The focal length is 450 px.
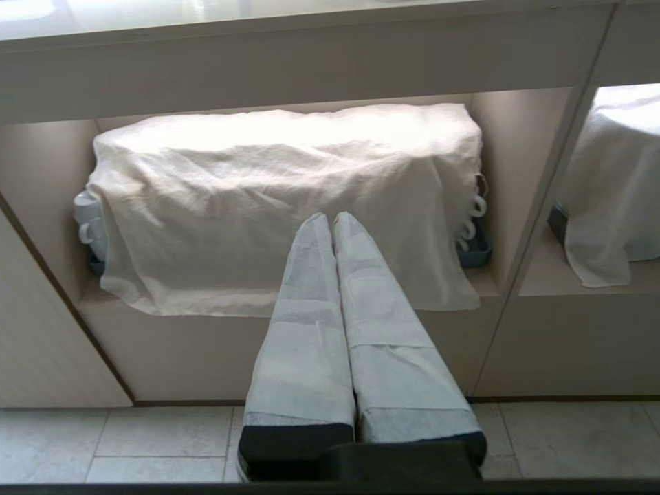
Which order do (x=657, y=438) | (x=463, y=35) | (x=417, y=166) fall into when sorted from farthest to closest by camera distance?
1. (x=657, y=438)
2. (x=417, y=166)
3. (x=463, y=35)

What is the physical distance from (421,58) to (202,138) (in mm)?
484

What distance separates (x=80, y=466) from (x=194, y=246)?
2.142 feet

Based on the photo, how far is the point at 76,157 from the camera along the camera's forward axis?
0.843m

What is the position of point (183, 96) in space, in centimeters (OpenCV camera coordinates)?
(-18.4, -19.0, 55.0)

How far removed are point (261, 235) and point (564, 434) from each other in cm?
84.2

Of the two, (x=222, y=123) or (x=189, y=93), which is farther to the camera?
(x=222, y=123)

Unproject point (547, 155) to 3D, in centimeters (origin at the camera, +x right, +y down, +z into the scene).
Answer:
(29.8, -12.7, 64.4)

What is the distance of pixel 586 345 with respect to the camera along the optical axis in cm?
95.5

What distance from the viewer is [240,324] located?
0.878m

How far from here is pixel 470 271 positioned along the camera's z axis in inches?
34.39

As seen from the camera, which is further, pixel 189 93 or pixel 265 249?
pixel 265 249

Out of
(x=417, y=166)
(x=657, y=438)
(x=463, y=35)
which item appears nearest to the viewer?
(x=463, y=35)

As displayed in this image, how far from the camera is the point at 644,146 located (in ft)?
2.537

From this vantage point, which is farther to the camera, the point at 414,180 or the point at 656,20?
the point at 414,180

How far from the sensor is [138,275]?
33.47 inches

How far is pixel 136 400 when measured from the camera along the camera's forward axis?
108.8cm

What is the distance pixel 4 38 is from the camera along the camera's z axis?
1.612ft

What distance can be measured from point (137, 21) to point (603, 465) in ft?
4.023

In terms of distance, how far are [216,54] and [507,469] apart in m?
1.023

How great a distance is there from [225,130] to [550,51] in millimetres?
570

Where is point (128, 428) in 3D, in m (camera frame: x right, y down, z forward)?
(-0.506, 0.456, 1.078)

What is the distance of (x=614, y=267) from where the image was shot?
33.61 inches
